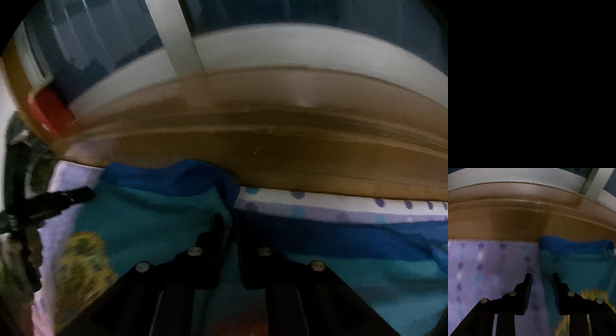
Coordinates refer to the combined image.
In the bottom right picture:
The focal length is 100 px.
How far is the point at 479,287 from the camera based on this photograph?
12.4 cm

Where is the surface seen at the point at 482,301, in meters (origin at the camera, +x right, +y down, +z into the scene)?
(-0.048, 0.046, 0.073)

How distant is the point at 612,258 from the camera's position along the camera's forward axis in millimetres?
155

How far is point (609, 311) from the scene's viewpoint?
4.7cm

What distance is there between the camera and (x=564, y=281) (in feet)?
0.449

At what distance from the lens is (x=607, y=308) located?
5.1 cm

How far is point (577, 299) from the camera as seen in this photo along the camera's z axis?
7.2 centimetres

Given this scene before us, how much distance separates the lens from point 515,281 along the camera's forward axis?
0.138m

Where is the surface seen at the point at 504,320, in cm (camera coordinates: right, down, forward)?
(-2.3, 5.2, 5.7)

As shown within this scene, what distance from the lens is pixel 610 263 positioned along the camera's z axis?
15.2 cm
